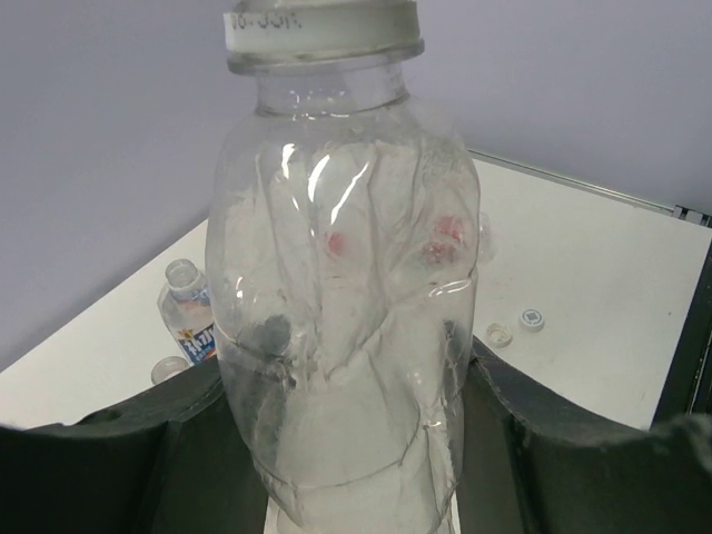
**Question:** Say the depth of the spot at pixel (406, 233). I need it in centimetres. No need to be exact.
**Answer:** That's 8 centimetres.

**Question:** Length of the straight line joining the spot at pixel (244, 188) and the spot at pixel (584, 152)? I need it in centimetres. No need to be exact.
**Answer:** Around 85 centimetres, point to point.

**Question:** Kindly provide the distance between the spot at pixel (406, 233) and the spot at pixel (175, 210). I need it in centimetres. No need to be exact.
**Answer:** Roughly 75 centimetres in a straight line.

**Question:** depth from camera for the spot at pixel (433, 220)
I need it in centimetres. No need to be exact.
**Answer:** Roughly 9 centimetres from the viewpoint.

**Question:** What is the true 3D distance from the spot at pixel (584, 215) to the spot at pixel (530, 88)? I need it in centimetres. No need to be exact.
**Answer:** I get 24 centimetres.

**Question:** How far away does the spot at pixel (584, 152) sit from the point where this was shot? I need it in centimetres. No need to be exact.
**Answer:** About 80 centimetres.

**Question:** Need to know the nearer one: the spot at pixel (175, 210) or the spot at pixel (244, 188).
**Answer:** The spot at pixel (244, 188) is closest.

